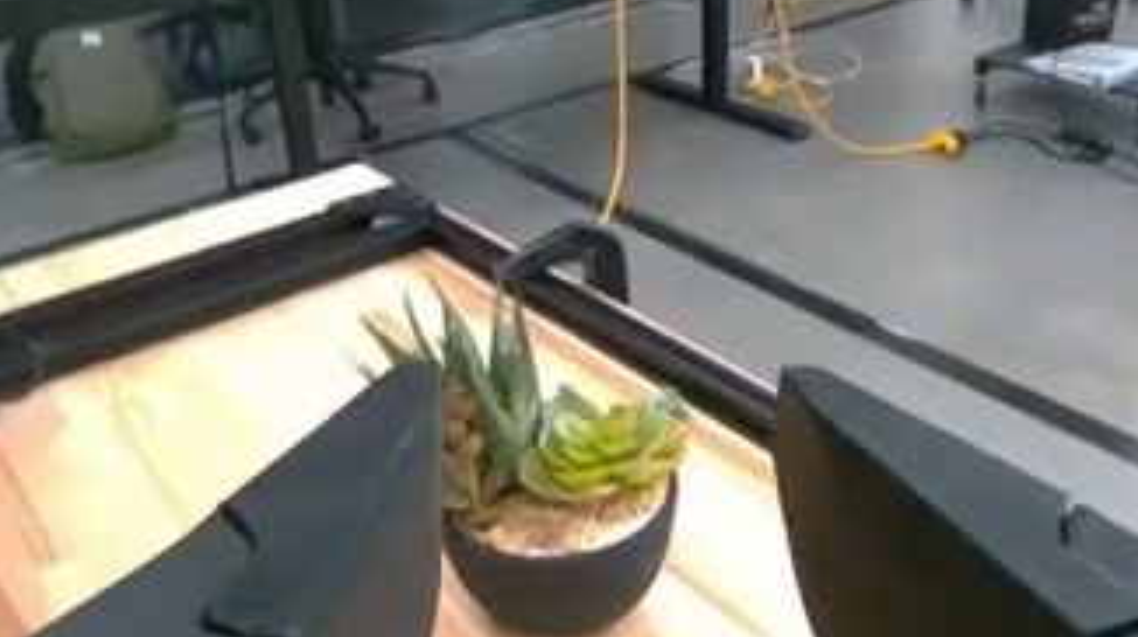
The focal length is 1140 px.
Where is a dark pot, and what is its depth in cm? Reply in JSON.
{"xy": [554, 596], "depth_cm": 43.2}
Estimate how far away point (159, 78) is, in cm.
358.5
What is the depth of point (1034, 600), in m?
0.063
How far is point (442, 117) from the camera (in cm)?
358.1
